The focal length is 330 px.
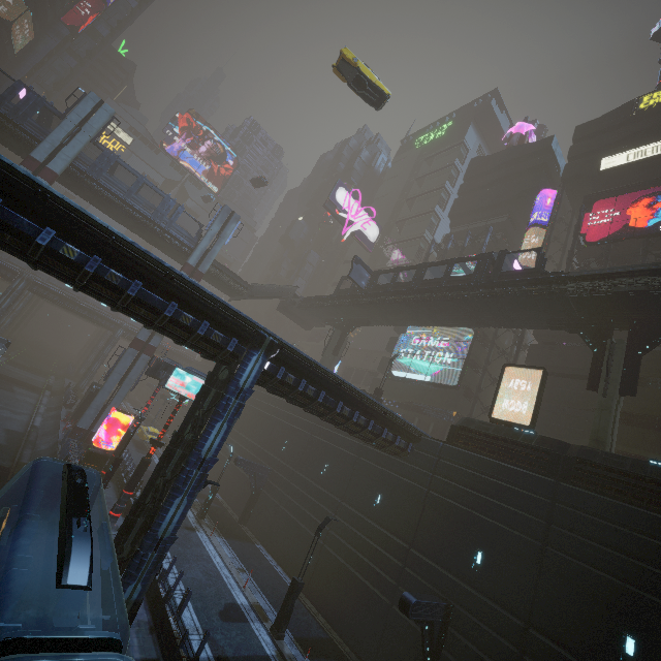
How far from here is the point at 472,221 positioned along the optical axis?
46.4 m

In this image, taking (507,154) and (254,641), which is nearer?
(254,641)

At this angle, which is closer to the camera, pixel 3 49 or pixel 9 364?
pixel 9 364

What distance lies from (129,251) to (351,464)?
1963 cm

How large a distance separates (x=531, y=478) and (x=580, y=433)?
12.2 m

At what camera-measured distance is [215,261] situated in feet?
123

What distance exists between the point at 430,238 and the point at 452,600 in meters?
54.0

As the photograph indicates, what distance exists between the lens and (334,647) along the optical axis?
1727 cm

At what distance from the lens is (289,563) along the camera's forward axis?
23438mm

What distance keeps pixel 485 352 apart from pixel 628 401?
43.2 ft

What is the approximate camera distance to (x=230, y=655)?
529 inches

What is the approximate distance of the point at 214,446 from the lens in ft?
43.2

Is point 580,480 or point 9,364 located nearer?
point 580,480

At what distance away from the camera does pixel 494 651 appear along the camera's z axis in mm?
13836

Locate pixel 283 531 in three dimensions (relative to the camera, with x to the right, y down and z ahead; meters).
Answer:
(-3.60, 15.40, 25.34)

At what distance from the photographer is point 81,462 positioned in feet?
74.2

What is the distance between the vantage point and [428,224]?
60031 millimetres

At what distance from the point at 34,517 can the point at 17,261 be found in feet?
224

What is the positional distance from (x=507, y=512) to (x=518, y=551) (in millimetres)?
1554

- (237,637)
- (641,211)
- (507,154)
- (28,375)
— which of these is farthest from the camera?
(28,375)

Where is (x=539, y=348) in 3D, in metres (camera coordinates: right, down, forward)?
(18.87, 1.63, 29.81)

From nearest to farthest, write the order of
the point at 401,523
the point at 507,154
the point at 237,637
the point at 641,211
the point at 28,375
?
the point at 237,637
the point at 401,523
the point at 641,211
the point at 507,154
the point at 28,375

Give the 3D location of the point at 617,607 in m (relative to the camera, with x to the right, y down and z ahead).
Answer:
(10.70, 10.35, 12.34)
